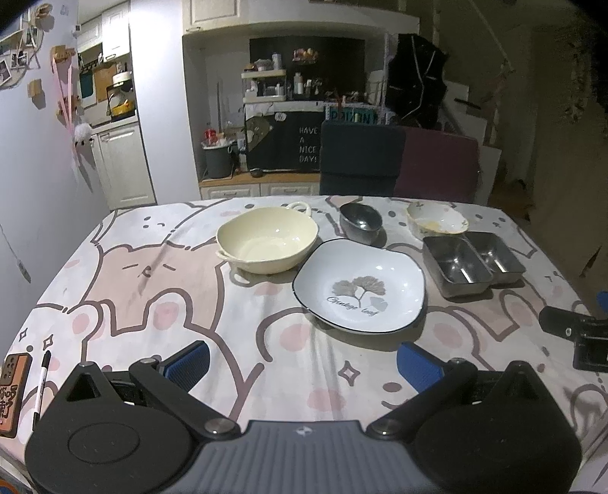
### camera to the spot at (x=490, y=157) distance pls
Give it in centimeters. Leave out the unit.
194.8

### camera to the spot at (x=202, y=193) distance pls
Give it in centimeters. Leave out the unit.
219.1

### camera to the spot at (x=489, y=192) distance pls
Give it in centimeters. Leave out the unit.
217.2

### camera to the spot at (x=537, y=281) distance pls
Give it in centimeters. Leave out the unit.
46.8

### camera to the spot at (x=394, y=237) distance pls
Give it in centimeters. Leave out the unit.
57.5

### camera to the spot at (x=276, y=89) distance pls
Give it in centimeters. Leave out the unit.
178.2

